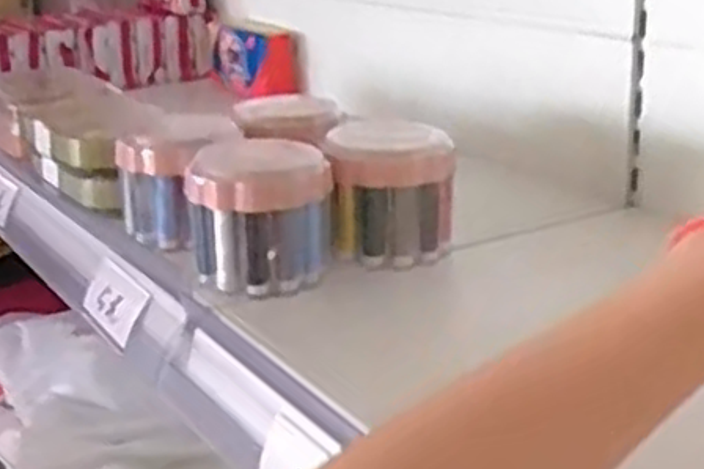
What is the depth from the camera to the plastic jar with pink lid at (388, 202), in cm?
58.2
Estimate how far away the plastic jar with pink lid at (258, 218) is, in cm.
54.8
